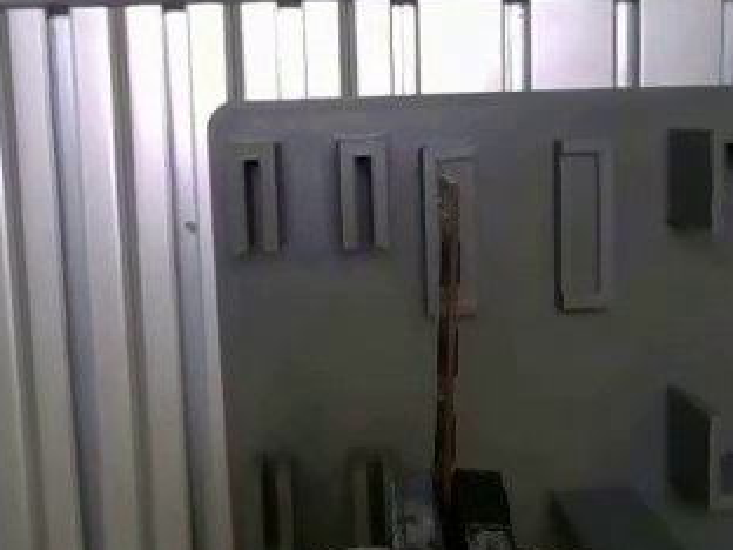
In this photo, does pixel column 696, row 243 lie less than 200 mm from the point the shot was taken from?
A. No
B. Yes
A.
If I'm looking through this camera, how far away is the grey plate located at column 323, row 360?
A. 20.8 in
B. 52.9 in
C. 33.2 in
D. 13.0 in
D.
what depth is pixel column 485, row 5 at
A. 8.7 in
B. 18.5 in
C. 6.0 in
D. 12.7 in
D.
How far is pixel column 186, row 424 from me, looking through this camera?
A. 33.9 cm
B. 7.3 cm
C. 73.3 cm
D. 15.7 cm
A.
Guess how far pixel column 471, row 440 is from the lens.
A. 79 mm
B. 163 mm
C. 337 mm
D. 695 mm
C.
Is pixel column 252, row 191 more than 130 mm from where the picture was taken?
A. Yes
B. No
A.
